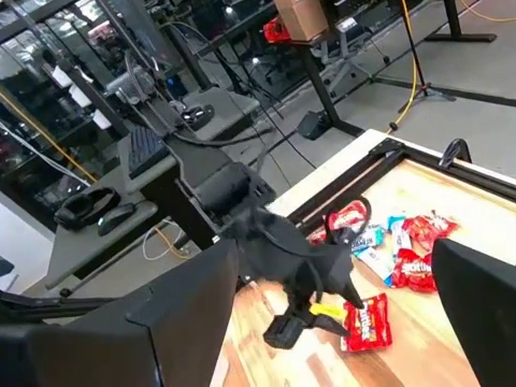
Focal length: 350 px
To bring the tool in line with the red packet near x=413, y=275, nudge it right.
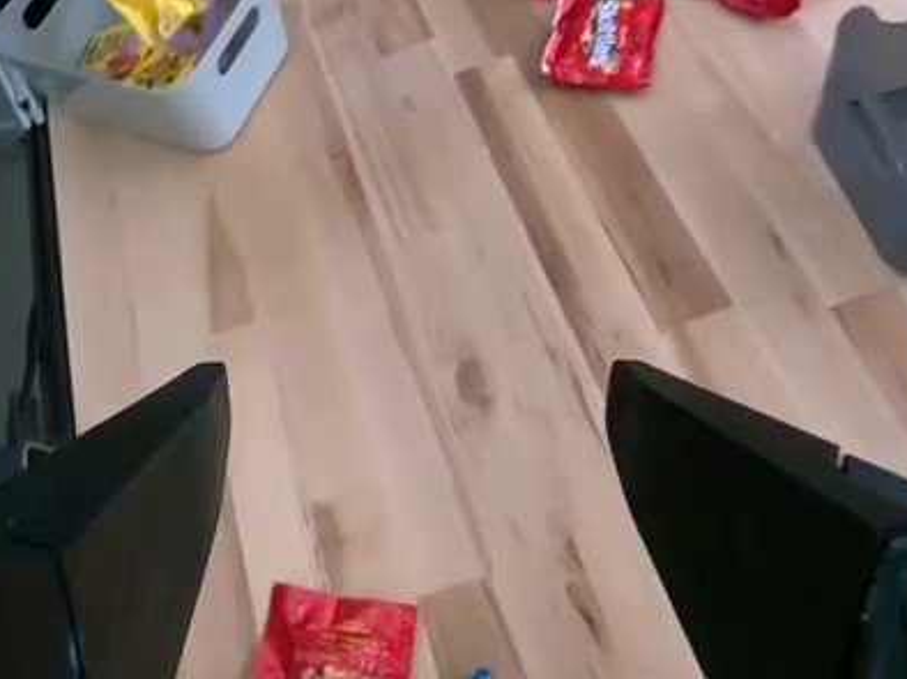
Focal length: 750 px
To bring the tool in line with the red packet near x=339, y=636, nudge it left.
